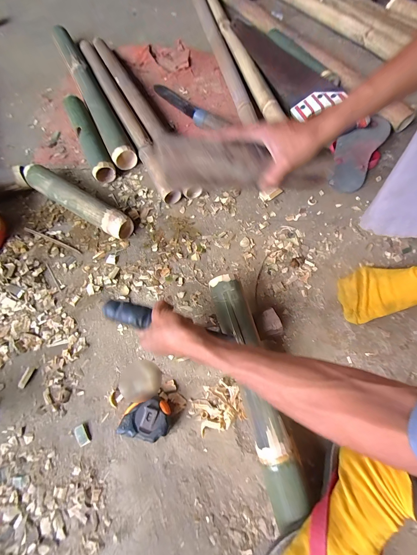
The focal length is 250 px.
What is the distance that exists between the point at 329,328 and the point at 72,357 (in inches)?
17.41

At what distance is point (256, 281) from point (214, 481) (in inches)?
12.48

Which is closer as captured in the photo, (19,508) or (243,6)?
(19,508)

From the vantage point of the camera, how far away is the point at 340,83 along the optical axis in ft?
1.949

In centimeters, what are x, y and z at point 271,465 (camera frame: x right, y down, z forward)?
(7.8, 23.4, 31.0)

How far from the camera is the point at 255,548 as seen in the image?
326 millimetres

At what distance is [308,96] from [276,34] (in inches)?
10.41

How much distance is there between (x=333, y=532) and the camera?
0.257m

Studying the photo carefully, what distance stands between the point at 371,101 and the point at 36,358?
0.612 metres

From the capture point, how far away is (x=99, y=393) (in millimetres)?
403

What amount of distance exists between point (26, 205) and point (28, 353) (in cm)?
33.2

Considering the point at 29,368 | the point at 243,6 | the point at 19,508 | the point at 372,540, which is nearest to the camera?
the point at 372,540

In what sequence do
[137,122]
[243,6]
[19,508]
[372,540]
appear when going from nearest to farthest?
[372,540] < [19,508] < [137,122] < [243,6]

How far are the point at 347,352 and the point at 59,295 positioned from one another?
20.61 inches

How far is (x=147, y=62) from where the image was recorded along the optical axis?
69.7cm

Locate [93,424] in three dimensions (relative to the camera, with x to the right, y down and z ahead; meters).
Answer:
(-0.176, 0.226, 0.384)

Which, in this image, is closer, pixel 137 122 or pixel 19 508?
pixel 19 508

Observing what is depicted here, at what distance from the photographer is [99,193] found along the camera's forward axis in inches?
22.17

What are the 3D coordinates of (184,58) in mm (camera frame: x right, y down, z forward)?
(-66, -592, 674)

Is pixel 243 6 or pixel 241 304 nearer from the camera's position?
pixel 241 304

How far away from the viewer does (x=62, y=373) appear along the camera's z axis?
16.28 inches

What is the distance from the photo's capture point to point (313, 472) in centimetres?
35.3

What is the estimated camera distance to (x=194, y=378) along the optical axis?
0.409 meters
